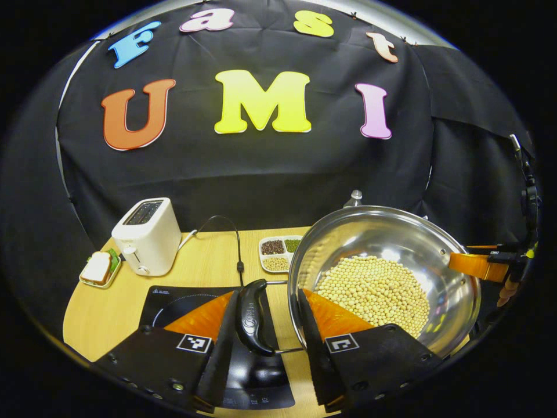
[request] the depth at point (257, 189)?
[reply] 0.669 m
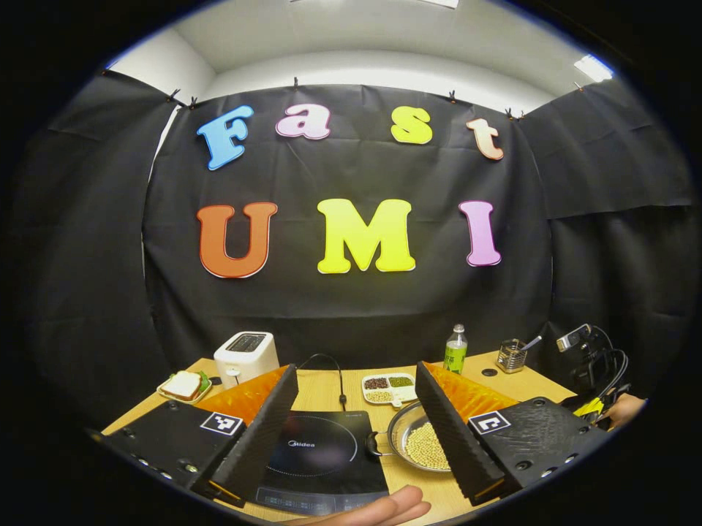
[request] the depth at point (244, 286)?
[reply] 0.751 m
